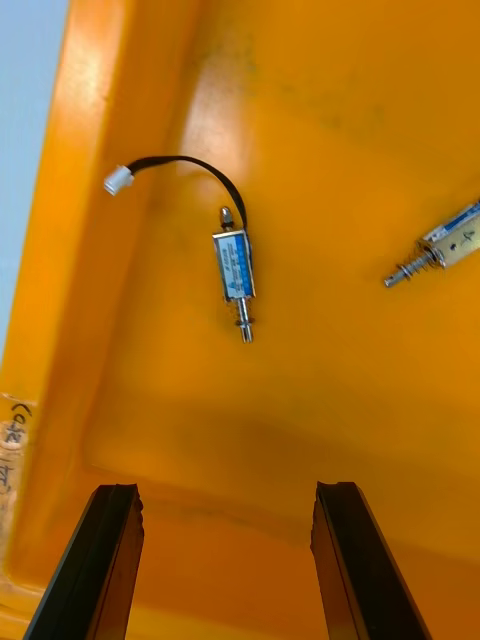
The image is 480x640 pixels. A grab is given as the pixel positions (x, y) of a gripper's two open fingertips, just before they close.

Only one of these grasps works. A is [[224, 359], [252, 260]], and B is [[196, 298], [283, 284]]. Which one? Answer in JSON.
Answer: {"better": "B", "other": "finger_hits_object"}

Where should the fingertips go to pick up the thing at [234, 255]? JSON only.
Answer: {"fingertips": [[197, 289], [276, 280]]}

